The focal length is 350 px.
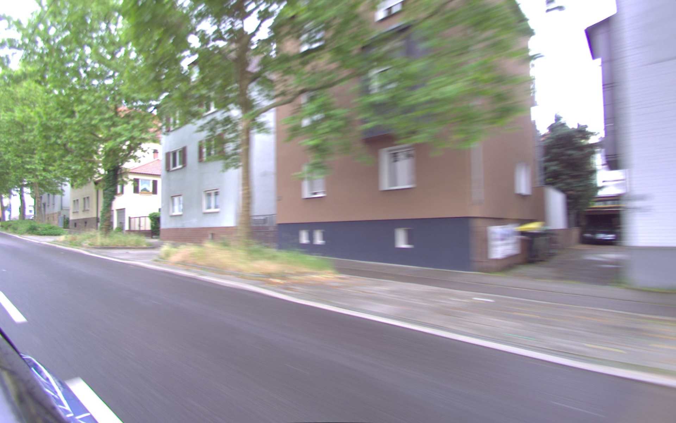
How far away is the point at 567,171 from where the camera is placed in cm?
2102

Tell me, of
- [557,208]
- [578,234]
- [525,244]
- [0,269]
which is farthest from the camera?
[578,234]

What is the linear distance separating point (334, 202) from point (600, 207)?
71.2ft

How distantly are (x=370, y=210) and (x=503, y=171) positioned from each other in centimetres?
530

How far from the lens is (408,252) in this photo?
1227cm

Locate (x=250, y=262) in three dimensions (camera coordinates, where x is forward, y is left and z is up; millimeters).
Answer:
(8757, 2049, -1249)

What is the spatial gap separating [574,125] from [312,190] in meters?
16.9

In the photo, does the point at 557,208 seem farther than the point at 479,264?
Yes

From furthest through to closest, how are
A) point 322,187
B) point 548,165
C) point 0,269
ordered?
point 548,165, point 322,187, point 0,269

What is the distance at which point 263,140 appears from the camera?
841 inches

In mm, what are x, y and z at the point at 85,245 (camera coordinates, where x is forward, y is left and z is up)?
(16272, 11451, -1577)

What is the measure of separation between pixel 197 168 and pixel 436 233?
654 inches

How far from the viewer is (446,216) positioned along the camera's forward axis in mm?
11312

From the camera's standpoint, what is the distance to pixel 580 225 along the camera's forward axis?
2583 cm

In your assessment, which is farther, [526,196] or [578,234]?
[578,234]

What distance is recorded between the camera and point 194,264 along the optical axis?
380 inches

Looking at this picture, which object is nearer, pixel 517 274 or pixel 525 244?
pixel 517 274

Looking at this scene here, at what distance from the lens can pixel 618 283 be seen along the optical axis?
913 cm

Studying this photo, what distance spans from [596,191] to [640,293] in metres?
14.5

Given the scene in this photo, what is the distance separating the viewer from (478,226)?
1095cm

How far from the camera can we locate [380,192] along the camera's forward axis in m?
13.0

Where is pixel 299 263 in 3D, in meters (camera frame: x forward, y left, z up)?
(9.00, 0.86, -1.32)

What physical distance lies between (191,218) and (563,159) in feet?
76.5
